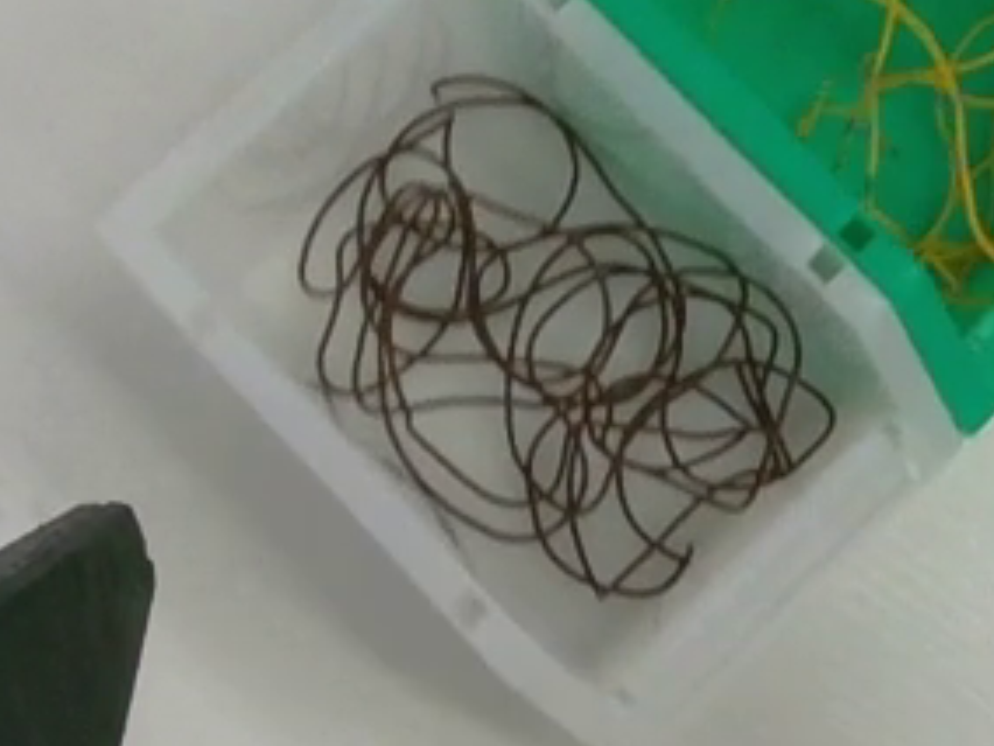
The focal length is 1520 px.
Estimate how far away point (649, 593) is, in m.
0.40
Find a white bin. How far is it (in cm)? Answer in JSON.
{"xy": [463, 8], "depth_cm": 38.6}
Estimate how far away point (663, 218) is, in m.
0.41
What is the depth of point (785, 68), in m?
0.42
